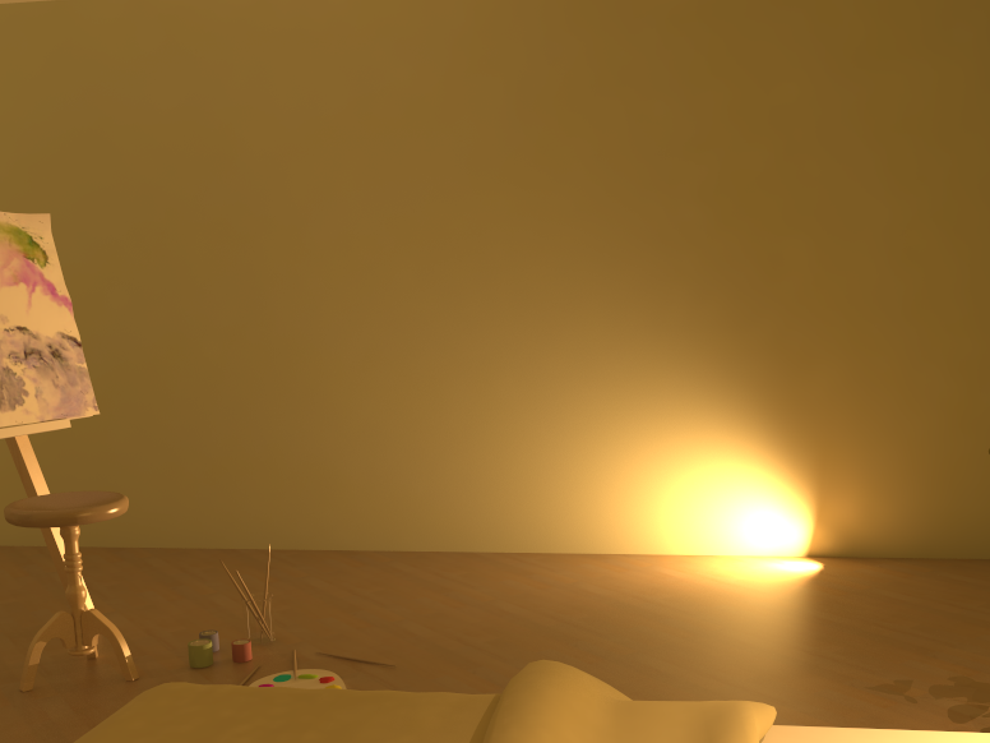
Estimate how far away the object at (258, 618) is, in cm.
377.7
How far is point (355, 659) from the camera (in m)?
3.573
